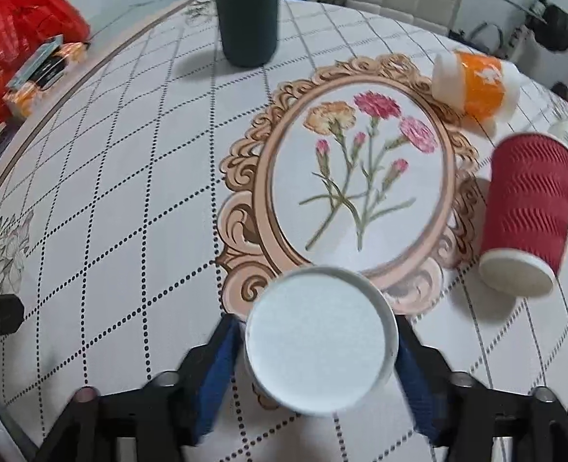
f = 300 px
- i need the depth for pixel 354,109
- 277mm
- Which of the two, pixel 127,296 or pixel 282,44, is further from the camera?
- pixel 282,44
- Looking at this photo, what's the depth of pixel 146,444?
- 47mm
